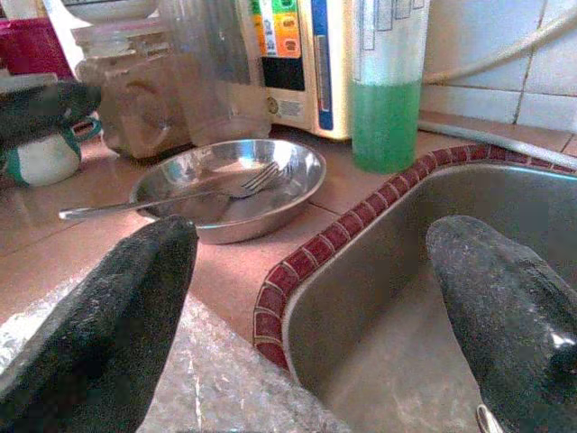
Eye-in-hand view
Say how much deeper the point at column 323, row 89 sits than the point at column 445, row 290.
Behind the point at column 445, row 290, at a greater camera distance, sits the point at column 323, row 89, by 10.3 inches.

From this vantage point, how far off is the point at column 76, row 238?
In this image, the depth of the point at column 76, row 238 is roughly 12.0 inches.

The point at column 366, row 338 — depth?
Relative to the camera, the point at column 366, row 338 sits at a depth of 13.3 inches.

